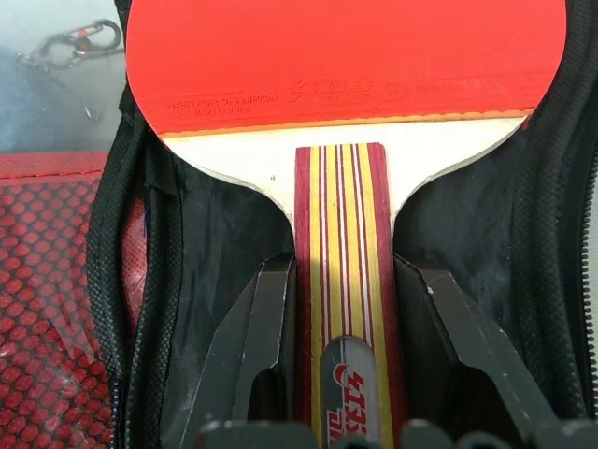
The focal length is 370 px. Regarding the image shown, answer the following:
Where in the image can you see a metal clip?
(76, 42)

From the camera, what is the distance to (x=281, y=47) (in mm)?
116

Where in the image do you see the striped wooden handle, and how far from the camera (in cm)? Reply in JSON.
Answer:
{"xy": [341, 215], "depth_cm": 9.4}

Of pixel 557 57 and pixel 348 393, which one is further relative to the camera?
pixel 557 57

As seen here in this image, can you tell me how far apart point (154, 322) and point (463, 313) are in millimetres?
81

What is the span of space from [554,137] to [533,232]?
0.111 ft

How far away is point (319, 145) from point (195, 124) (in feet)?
0.127

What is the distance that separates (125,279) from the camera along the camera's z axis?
11.3 centimetres

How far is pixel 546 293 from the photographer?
3.77 inches

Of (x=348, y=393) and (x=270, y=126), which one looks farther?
(x=270, y=126)

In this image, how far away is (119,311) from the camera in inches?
4.22

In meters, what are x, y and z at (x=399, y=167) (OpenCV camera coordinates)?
(0.029, -0.016, 0.102)

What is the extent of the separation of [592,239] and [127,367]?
0.131 m

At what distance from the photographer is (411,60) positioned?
0.111 meters

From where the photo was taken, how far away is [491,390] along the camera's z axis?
0.056 meters

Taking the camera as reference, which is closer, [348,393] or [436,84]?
[348,393]

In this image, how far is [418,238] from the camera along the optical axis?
0.347 ft

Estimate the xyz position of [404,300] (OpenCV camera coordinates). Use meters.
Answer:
(0.024, 0.017, 0.081)

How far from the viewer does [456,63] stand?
109mm
